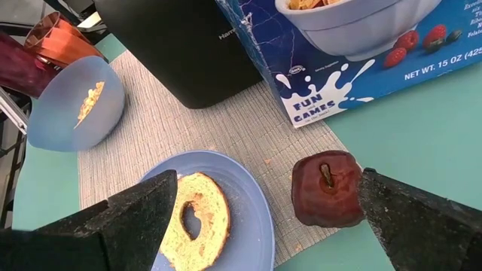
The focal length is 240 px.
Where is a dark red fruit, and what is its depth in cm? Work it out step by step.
Location: (327, 188)
Edge pixels: (324, 151), (328, 228)
Size in the image = √((328 - 324)² + (228 - 151)²) = 77 px
Real size ≈ 5.6 cm
Distance = focal length · real size / size in the image = 240 · 5.6 / 77 = 17.5 cm
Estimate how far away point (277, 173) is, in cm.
26.3
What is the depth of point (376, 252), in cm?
20.0
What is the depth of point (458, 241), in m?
0.060
